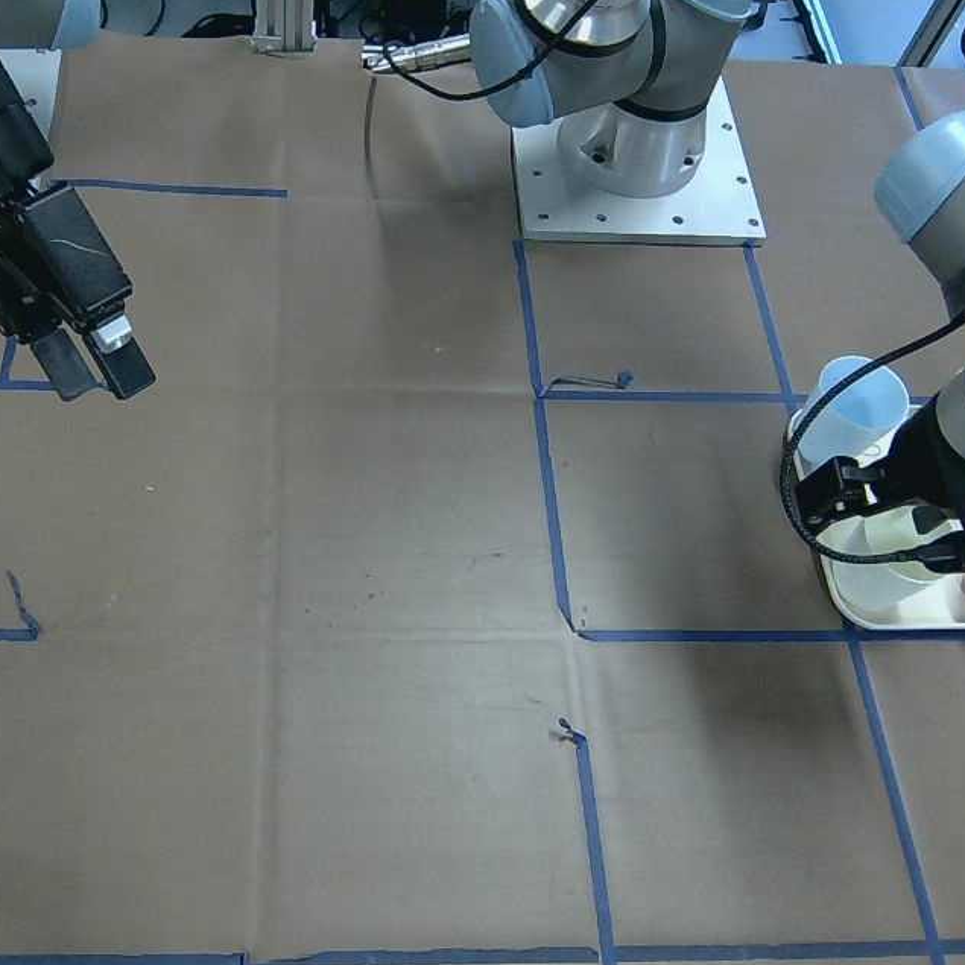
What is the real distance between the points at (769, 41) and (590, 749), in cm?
199.3
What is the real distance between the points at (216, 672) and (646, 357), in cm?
50.2
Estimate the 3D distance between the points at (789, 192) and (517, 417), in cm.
43.7
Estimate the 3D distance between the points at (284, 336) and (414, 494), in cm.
20.4
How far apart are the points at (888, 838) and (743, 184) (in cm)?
66.6
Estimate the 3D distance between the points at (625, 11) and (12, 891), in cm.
82.8
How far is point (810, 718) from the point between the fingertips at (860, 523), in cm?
15.9
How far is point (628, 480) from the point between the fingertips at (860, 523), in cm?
19.2
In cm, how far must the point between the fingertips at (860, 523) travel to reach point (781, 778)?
21.1
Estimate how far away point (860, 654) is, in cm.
86.8
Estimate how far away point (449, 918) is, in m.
0.754
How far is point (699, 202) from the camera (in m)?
1.096
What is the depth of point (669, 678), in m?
0.854
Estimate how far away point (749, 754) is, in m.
0.826
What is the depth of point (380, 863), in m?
0.771
